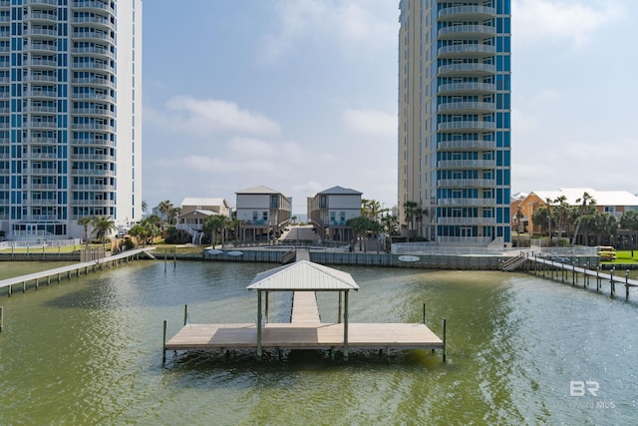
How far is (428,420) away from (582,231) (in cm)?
7276

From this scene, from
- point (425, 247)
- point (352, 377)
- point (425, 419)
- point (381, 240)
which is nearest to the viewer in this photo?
point (425, 419)

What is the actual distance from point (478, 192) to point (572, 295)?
28508mm

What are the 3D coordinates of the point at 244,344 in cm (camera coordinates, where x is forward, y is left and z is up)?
(2108, 357, -632)

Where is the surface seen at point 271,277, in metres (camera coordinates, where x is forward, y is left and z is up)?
(21.75, 2.35, -3.21)

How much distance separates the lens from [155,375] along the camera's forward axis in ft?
63.0

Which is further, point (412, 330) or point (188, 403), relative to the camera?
point (412, 330)

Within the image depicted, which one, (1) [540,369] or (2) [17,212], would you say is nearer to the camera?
(1) [540,369]

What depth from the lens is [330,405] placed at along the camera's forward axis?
1670cm

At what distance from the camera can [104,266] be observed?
55.6m

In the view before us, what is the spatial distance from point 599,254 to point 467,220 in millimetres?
17091

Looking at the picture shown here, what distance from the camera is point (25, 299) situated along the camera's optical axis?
35.4m

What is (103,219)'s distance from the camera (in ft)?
234

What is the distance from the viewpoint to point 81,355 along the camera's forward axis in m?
21.8

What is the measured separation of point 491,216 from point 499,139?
38.5 ft

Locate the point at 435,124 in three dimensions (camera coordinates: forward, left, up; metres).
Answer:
(67.81, -17.95, 13.71)

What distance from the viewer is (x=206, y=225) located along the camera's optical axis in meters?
74.0

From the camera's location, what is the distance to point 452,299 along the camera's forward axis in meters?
36.3

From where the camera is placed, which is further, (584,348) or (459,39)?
(459,39)

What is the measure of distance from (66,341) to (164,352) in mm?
7274

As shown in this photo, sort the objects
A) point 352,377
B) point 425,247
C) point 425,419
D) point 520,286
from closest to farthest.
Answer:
point 425,419 < point 352,377 < point 520,286 < point 425,247

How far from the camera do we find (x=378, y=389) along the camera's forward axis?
18125mm

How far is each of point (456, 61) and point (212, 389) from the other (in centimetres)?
6416
